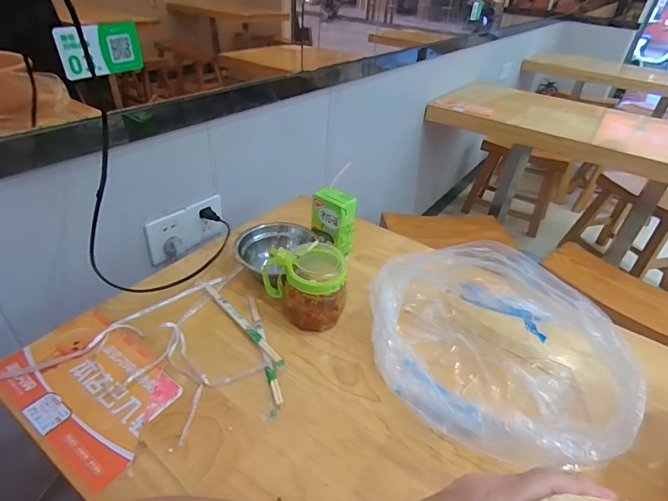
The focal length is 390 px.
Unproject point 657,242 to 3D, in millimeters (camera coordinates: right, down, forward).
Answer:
(1380, -34, 1683)

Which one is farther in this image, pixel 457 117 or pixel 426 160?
pixel 426 160

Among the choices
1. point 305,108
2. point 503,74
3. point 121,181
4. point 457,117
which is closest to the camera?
point 121,181

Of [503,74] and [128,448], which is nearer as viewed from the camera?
[128,448]

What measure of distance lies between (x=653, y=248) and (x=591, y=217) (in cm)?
30.7

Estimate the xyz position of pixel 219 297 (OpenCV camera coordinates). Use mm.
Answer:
(-167, 68, 574)

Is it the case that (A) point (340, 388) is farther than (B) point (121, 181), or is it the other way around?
(B) point (121, 181)

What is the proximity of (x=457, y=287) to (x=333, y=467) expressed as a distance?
0.29 metres

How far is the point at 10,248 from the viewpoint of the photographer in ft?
1.77

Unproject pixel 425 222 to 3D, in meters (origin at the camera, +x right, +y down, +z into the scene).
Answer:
(0.345, -0.105, 1.484)

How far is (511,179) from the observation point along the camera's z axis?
169.6cm

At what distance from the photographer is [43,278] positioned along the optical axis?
0.59 m

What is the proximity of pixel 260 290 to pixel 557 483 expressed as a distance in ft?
1.49

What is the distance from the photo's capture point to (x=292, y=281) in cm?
50.6

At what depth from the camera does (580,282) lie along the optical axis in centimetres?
115.9

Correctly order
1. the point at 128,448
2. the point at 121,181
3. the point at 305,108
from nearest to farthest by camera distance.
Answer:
the point at 128,448, the point at 121,181, the point at 305,108

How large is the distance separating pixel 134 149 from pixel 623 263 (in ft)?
6.54

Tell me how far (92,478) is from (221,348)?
180mm

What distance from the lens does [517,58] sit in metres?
2.27

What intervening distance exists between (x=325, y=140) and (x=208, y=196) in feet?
1.31

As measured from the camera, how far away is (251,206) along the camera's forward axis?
0.90 m

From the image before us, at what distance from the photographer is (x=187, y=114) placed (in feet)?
2.16

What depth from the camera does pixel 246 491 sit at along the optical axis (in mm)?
375
